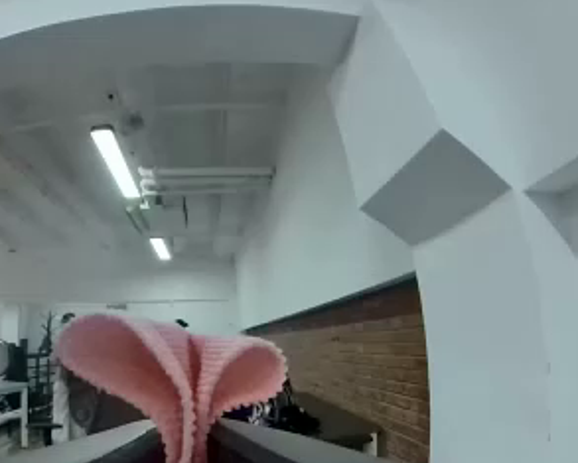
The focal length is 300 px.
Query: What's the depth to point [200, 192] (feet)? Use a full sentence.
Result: The range from the camera to point [200, 192] is 9.8 ft.
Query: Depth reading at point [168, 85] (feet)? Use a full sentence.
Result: Relative to the camera, point [168, 85] sits at a depth of 7.7 ft.
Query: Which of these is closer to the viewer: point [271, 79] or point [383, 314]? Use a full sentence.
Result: Comparing point [271, 79] and point [383, 314], the smaller distance from the camera belongs to point [383, 314].
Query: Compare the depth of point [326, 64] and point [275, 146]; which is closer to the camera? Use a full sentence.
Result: Comparing point [326, 64] with point [275, 146], the nearer to the camera is point [326, 64].
